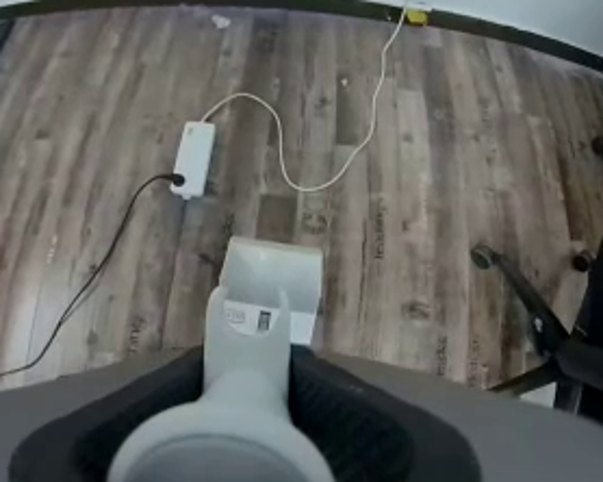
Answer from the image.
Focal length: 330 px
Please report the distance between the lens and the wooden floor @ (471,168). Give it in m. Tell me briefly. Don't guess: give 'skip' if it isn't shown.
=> Roughly 0.935m.
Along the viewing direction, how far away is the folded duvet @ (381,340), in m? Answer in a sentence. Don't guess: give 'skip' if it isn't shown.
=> skip
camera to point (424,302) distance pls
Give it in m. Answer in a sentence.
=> It's about 0.854m away.
